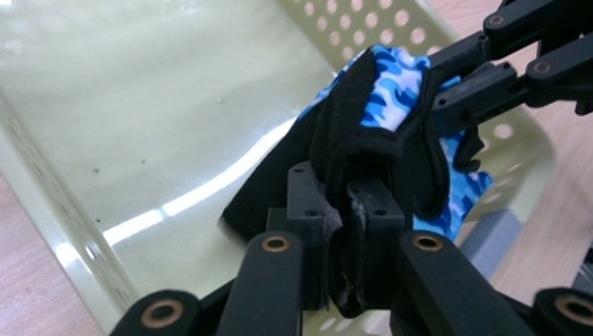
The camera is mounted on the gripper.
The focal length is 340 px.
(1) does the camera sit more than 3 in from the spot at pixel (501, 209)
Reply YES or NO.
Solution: YES
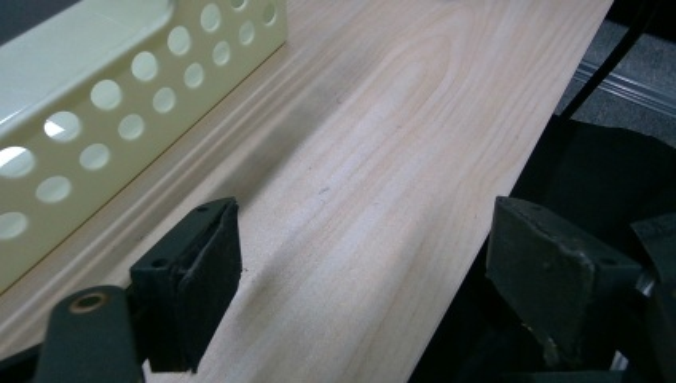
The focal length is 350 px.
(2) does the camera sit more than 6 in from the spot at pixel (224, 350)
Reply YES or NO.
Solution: NO
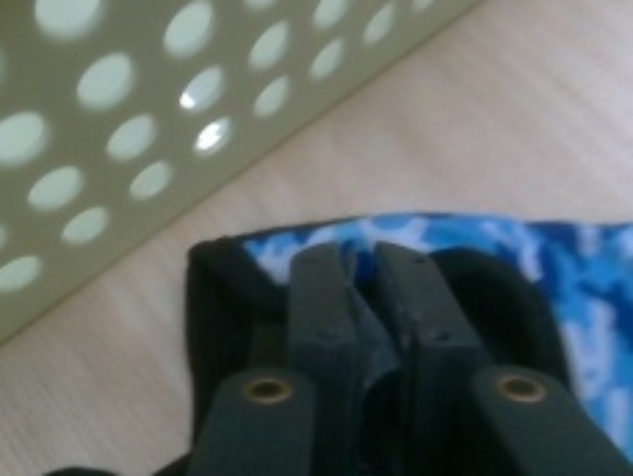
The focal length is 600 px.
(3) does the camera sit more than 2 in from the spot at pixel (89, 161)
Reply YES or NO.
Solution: YES
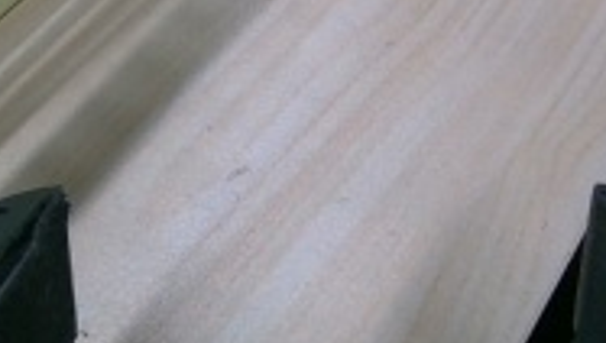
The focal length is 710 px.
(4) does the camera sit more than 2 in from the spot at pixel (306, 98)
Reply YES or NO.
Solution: YES
